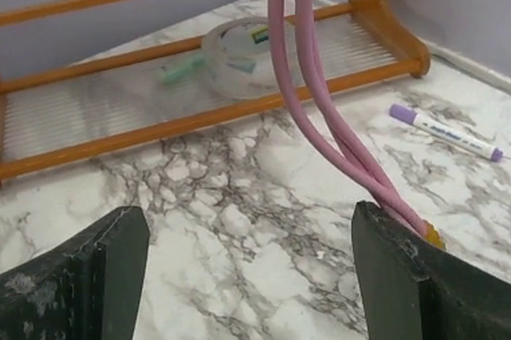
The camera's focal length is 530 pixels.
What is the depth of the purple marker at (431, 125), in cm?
54.3
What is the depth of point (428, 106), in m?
0.578
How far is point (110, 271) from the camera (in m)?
0.119
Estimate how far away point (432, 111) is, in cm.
56.9
